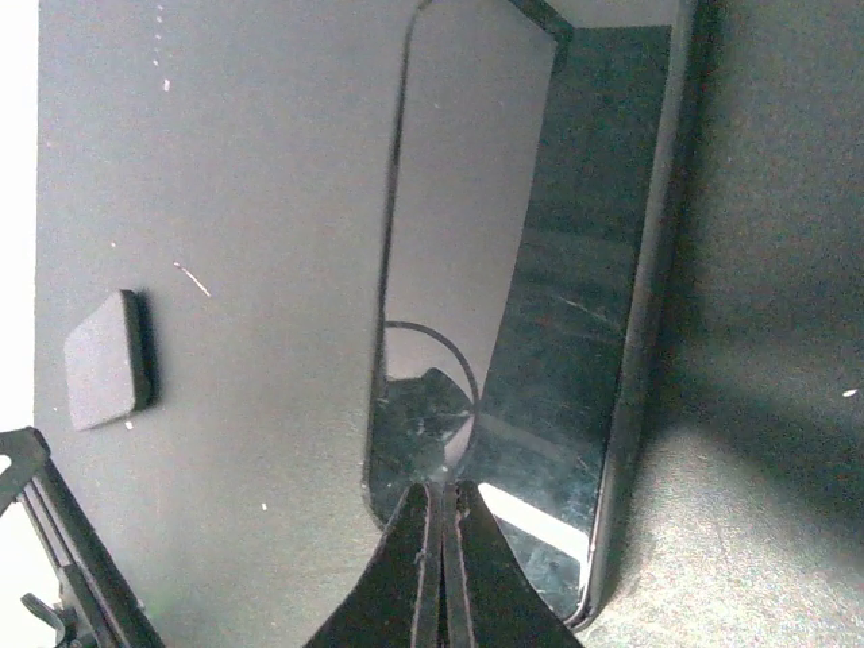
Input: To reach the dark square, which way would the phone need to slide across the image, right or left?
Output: left
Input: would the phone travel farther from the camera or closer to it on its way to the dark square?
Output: farther
